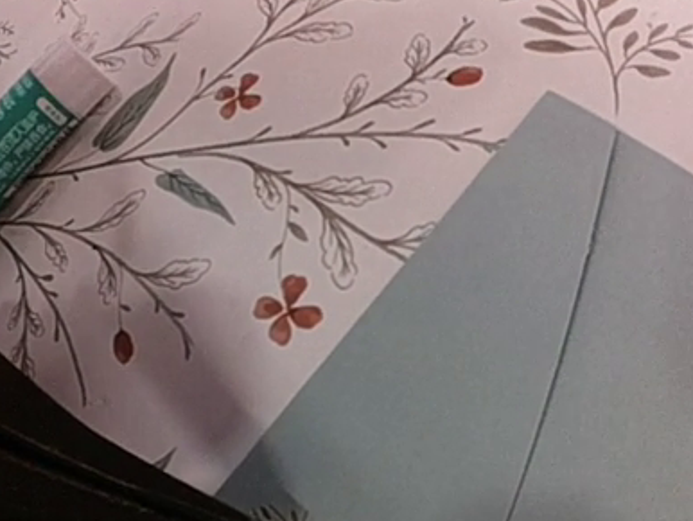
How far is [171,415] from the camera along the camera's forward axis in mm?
122

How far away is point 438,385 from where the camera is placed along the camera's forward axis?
0.107m

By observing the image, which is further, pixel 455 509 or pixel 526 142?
pixel 526 142

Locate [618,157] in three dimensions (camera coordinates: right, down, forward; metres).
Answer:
(0.054, -0.021, 0.113)

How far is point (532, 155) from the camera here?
0.119 m

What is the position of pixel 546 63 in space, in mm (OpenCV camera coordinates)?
(44, -44, 127)

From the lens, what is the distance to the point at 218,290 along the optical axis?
5.16 inches

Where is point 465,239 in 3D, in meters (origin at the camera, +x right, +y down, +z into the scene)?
(0.023, -0.004, 0.117)

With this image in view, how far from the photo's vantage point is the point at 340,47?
148 mm

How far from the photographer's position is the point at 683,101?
0.370ft

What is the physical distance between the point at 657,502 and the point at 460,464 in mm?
35

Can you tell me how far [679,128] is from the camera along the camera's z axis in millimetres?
111

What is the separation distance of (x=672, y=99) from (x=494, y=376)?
70 mm

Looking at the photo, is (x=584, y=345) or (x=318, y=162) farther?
(x=318, y=162)

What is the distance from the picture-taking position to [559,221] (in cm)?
11.2

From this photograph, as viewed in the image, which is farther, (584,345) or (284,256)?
(284,256)

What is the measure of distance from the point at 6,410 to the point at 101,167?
0.310ft

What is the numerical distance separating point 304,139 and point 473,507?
0.088 metres

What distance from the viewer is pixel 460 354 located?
108mm

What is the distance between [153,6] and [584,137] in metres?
0.145

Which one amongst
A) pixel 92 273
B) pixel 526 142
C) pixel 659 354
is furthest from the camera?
pixel 92 273

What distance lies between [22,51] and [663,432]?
24.3 cm

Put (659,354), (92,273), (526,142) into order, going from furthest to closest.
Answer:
(92,273) > (526,142) > (659,354)
